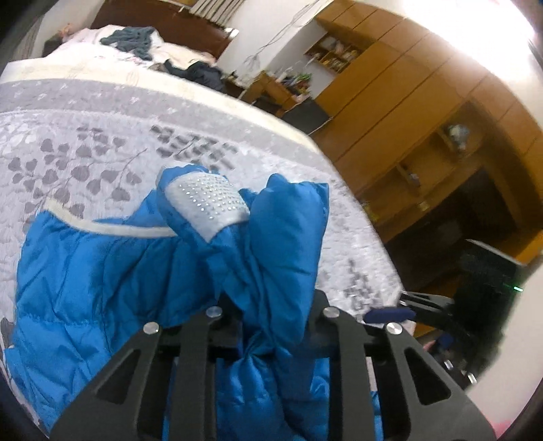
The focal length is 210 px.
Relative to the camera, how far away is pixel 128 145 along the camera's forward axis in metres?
0.239

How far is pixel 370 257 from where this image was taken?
612 mm

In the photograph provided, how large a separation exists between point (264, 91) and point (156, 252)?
291.1 cm

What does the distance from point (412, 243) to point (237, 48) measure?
368.4 cm

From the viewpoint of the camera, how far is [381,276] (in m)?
0.592

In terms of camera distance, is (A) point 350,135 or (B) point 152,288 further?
(A) point 350,135

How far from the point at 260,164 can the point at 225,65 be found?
2739 mm

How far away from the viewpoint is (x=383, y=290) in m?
0.546

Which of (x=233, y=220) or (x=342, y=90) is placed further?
(x=342, y=90)

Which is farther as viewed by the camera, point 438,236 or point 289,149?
point 438,236

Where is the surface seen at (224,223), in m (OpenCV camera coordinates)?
(-0.021, -0.001, 0.091)

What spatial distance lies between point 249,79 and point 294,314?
10.876ft

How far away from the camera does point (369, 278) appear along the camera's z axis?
0.517 m

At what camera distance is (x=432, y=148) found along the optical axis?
4.648 feet

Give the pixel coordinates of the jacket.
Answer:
[285,237]

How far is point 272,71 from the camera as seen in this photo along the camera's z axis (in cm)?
257.0

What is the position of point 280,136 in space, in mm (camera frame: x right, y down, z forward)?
(25, -305, 685)

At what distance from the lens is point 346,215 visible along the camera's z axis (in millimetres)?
658
